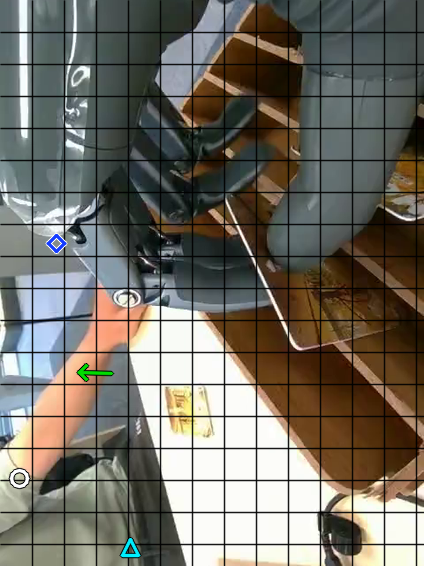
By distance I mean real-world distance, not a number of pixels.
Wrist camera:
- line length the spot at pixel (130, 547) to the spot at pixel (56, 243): 75.1 centimetres.
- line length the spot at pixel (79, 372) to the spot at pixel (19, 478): 22.8 centimetres.
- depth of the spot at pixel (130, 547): 76.2 centimetres.
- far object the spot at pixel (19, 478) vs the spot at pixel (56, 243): The spot at pixel (56, 243).
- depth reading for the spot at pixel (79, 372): 55.2 centimetres.
